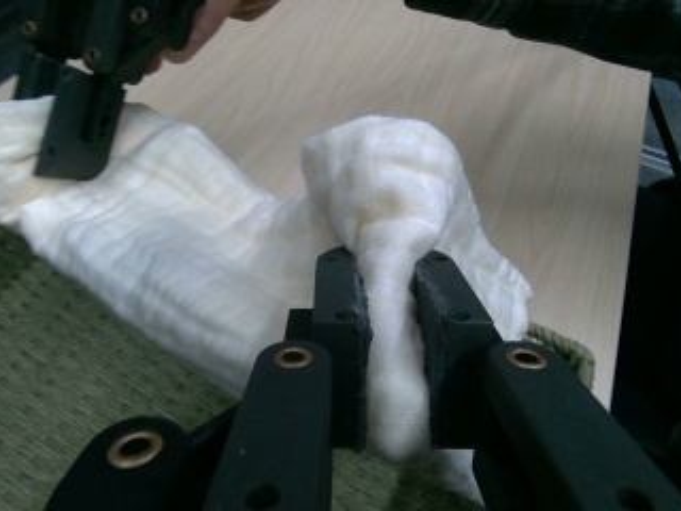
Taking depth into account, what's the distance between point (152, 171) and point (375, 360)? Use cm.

12.7 cm

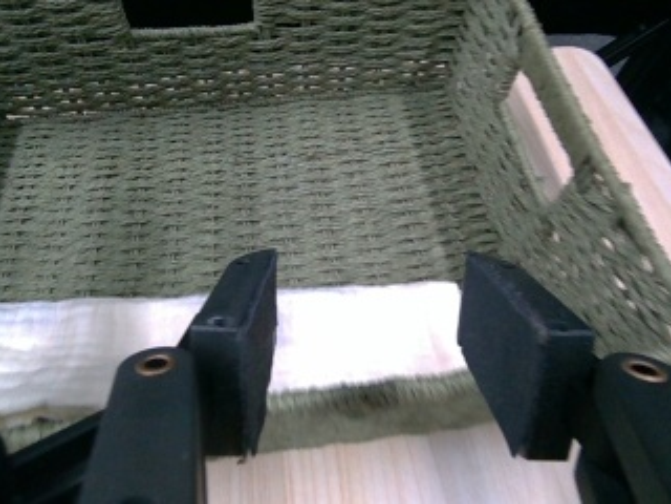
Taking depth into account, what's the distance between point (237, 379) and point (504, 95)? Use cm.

26.2 cm

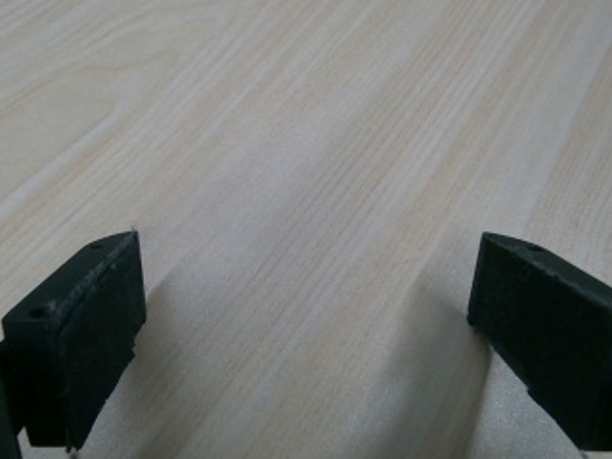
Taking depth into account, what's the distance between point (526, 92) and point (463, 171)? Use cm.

4.3 cm

